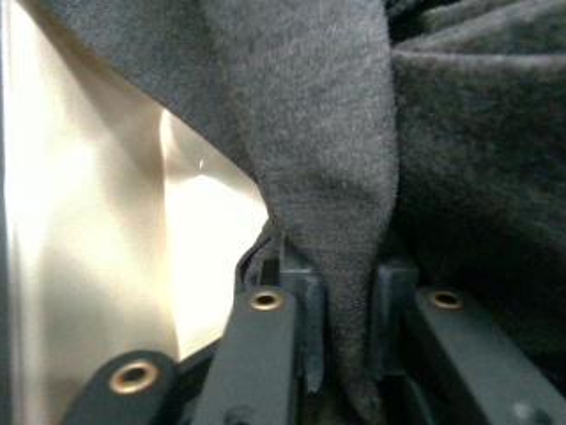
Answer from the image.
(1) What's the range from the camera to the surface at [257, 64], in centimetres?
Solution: 6.6 centimetres.
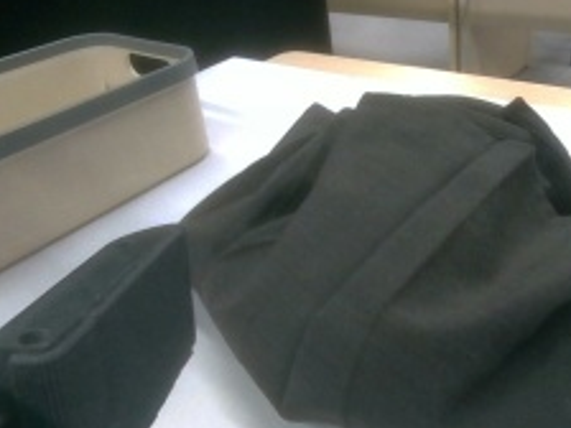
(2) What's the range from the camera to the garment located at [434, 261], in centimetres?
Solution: 23.1 centimetres.
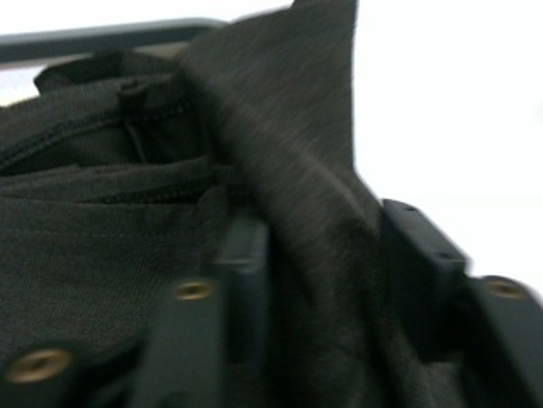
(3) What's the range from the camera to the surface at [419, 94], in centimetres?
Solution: 28.9 centimetres.
